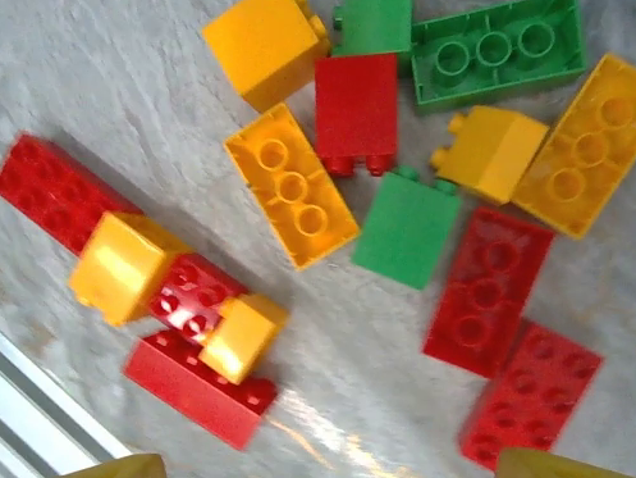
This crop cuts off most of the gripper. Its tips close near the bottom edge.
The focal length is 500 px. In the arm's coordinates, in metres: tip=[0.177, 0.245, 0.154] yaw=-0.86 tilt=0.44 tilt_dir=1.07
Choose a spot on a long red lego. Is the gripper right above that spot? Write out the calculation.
Long red lego: pixel (502, 250)
Going straight down, the gripper lands at: (379, 352)
Error right in the image ≈ 0.051 m
Error up in the image ≈ 0.046 m
Image right, in the arm's axes = (cos(yaw), sin(yaw)) = (cos(-0.86), sin(-0.86)) = (0.652, -0.758)
Image up, in the arm's axes = (-sin(yaw), cos(yaw)) = (0.758, 0.652)
Move = error right · image right + error up · image up = 0.051 · (0.652, -0.758) + 0.046 · (0.758, 0.652) = (0.068, -0.009) m
Target = tip + move = (0.177, 0.245) + (0.068, -0.009) = (0.245, 0.236) m
Distance to move = √(0.068² + (-0.009)²) = 0.069 m
Lined up (within 0.02 m)? 0.069 ≥ 0.02, so no
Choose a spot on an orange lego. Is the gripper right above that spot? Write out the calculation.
Orange lego: pixel (620, 109)
Going straight down, the gripper lands at: (379, 352)
Error right in the image ≈ 0.095 m
Error up in the image ≈ 0.098 m
Image right, in the arm's axes = (cos(yaw), sin(yaw)) = (cos(-0.86), sin(-0.86)) = (0.652, -0.758)
Image up, in the arm's axes = (-sin(yaw), cos(yaw)) = (0.758, 0.652)
Move = error right · image right + error up · image up = 0.095 · (0.652, -0.758) + 0.098 · (0.758, 0.652) = (0.136, -0.008) m
Target = tip + move = (0.177, 0.245) + (0.136, -0.008) = (0.313, 0.237) m
Distance to move = √(0.136² + (-0.008)²) = 0.136 m
Lined up (within 0.02 m)? 0.136 ≥ 0.02, so no
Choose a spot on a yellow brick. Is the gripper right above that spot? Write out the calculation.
Yellow brick: pixel (129, 253)
Going straight down, the gripper lands at: (379, 352)
Error right in the image ≈ -0.103 m
Error up in the image ≈ 0.048 m
Image right, in the arm's axes = (cos(yaw), sin(yaw)) = (cos(-0.86), sin(-0.86)) = (0.652, -0.758)
Image up, in the arm's axes = (-sin(yaw), cos(yaw)) = (0.758, 0.652)
Move = error right · image right + error up · image up = -0.103 · (0.652, -0.758) + 0.048 · (0.758, 0.652) = (-0.031, 0.109) m
Target = tip + move = (0.177, 0.245) + (-0.031, 0.109) = (0.146, 0.354) m
Distance to move = √((-0.031)² + 0.109²) = 0.113 m
Lined up (within 0.02 m)? 0.113 ≥ 0.02, so no
